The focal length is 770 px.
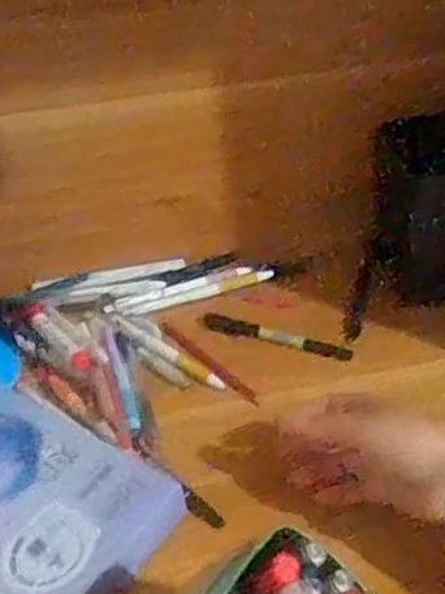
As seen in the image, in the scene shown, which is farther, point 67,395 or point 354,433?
point 67,395

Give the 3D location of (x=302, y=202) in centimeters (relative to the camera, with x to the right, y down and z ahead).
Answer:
(7.3, -8.5, 69.5)

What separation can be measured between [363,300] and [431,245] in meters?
0.08

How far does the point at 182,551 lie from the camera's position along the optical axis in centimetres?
52.6

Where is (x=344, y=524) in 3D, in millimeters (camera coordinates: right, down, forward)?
(82, 154, 507)

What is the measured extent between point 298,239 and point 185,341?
0.14m

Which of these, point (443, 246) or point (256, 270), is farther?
point (256, 270)

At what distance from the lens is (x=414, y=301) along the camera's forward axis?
655 mm

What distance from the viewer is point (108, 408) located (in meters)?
0.61

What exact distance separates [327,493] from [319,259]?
25.5 cm

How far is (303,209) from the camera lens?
2.283 ft

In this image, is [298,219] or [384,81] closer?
[384,81]

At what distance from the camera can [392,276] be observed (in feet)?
2.18

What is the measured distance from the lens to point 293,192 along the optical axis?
2.283ft

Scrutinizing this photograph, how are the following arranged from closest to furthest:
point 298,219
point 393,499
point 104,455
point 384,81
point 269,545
point 269,545, point 393,499, point 104,455, point 384,81, point 298,219

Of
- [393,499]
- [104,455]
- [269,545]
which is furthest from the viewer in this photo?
[104,455]

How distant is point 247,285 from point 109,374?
165 mm

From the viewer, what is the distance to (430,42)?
57.3 centimetres

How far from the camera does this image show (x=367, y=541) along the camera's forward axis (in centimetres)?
49.9

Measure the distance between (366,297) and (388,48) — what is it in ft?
0.69

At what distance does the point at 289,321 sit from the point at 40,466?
0.862 feet

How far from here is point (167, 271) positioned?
728 millimetres

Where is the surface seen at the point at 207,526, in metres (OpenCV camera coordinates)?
(-0.011, 0.163, 0.539)
